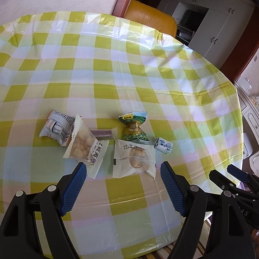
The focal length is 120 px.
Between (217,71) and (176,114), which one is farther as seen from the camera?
(217,71)

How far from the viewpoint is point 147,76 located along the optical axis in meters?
0.367

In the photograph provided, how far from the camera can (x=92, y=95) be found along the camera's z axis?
25.3cm

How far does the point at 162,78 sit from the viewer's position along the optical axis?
382mm

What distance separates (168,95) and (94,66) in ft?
0.776

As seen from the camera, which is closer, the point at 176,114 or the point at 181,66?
the point at 176,114

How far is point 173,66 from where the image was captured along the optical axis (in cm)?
41.0

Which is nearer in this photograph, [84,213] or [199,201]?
[199,201]

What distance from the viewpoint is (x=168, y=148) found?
0.728 ft

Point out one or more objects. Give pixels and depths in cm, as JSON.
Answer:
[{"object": "checked tablecloth", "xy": [123, 79], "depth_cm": 32.1}]

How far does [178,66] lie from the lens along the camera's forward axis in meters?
0.414

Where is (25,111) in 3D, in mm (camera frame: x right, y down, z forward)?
(-200, -37, 174)

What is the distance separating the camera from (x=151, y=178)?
7.53 inches

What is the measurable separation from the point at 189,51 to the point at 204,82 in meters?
0.191

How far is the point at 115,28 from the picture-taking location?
0.336 metres

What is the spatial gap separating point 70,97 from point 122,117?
4.85 inches

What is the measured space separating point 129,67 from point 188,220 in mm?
397

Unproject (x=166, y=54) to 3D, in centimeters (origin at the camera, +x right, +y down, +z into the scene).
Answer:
(15.1, -30.6, 42.0)
